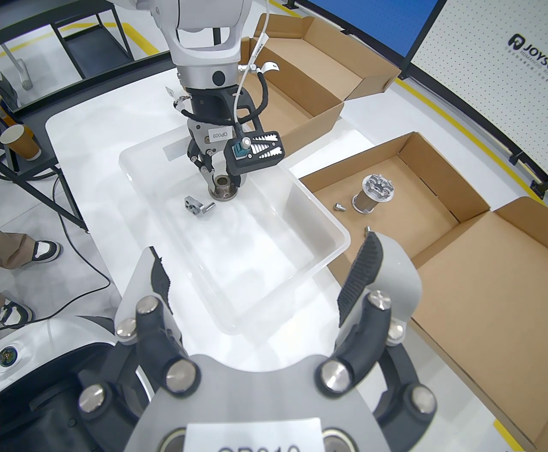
The object referred to as the metal cylinder at (377, 188) is roughly 0.08 meters long.
The width of the metal cylinder at (377, 188) is 0.05 meters.
